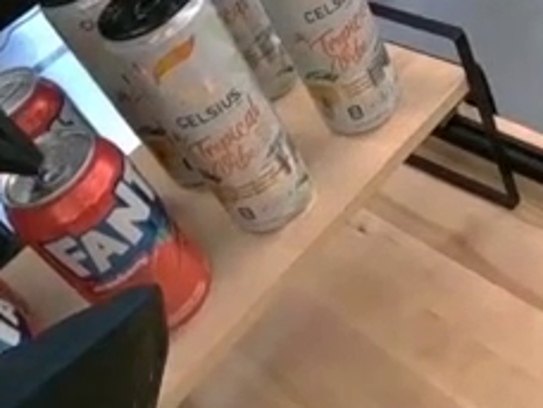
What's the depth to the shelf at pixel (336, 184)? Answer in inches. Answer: 19.1
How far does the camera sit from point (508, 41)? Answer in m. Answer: 2.044
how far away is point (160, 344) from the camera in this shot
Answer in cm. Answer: 10.9
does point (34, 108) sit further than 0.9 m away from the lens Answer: No
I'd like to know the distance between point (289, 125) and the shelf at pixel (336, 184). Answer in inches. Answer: 3.0
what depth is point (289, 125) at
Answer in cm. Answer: 54.0
